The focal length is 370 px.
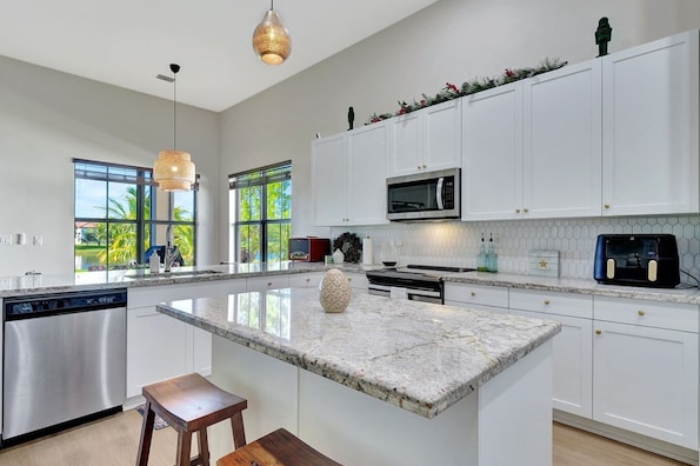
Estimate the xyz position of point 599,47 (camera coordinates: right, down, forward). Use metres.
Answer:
(1.67, -1.24, 2.51)

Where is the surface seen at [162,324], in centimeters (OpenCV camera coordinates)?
(-145, 71, 284)

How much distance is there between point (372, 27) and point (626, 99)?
2.86 meters

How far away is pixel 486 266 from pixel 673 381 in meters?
1.49

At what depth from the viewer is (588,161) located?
247 centimetres

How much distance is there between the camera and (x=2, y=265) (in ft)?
14.9

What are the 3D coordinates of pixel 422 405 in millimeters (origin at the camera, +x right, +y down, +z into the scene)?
(143, 337, 718)

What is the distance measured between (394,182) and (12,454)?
11.0ft

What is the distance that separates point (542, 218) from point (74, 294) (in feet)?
10.7

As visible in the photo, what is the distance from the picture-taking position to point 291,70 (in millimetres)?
5243

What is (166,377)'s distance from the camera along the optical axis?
9.37 ft

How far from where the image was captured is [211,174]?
6.73 m

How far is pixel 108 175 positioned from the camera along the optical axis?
18.2 feet

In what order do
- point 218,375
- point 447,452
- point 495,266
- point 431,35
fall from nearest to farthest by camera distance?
1. point 447,452
2. point 218,375
3. point 495,266
4. point 431,35

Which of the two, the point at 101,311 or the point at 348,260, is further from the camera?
the point at 348,260

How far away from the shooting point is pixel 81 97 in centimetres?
527

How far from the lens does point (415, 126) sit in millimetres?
3465

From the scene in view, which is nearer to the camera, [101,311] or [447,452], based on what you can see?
[447,452]

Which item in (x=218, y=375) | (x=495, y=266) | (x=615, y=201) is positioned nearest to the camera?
(x=218, y=375)

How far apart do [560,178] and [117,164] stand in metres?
5.85

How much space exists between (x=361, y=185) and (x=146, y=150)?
13.0ft

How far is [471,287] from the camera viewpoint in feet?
9.06

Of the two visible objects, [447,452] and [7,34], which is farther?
[7,34]
